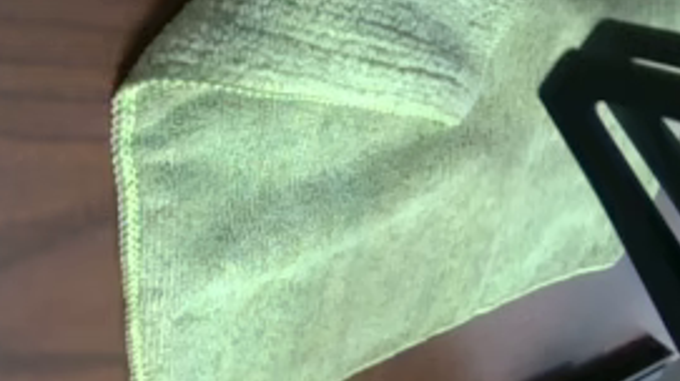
**For this image, is the surface at [573, 43] less than 10 centimetres away from the camera?**
no

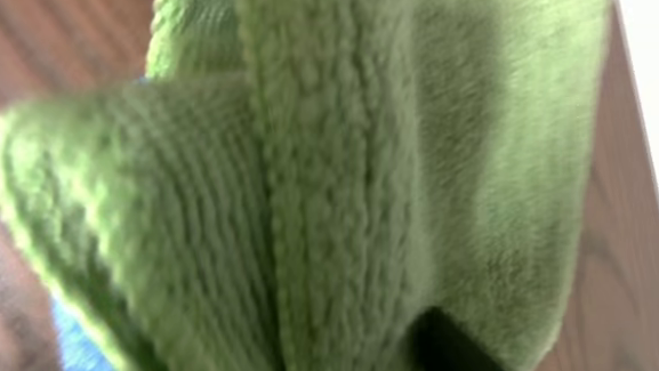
**For this image, is the surface at [240, 329] less than 20 centimetres away from the camera?**
yes

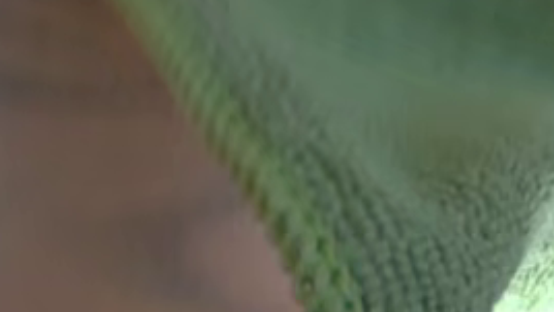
**For this image, is the surface at [151, 143] less than 10 centimetres away from the camera?**
no

